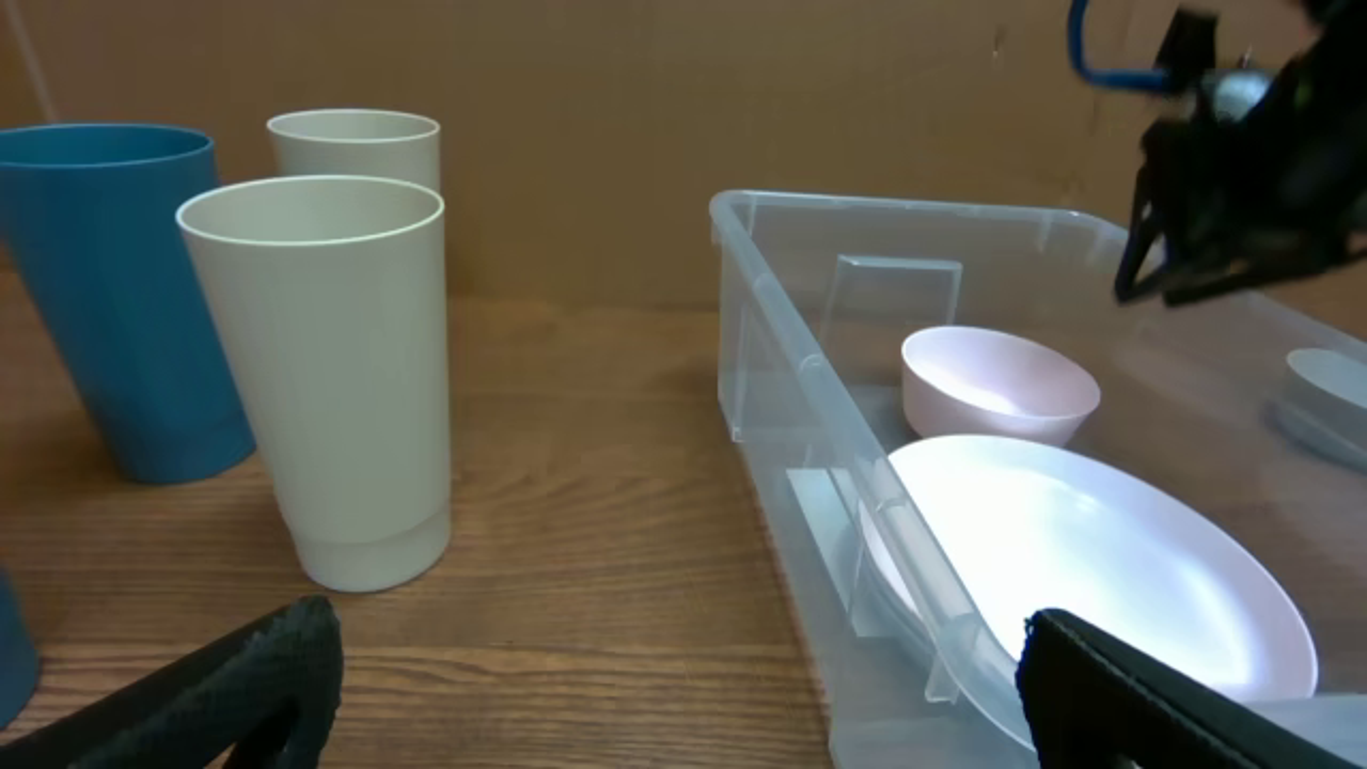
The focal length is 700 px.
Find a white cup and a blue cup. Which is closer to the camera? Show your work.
White cup: pixel (315, 246), depth: about 22.2 cm
Blue cup: pixel (97, 180), depth: about 27.8 cm
Compare the depths: 22.2 < 27.8
Closer to the camera: white cup
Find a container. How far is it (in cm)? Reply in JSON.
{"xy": [851, 270], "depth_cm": 46.9}
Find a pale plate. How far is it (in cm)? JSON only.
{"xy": [1064, 537], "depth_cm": 34.9}
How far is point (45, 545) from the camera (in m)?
0.319
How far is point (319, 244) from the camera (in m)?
0.222
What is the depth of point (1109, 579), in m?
0.327
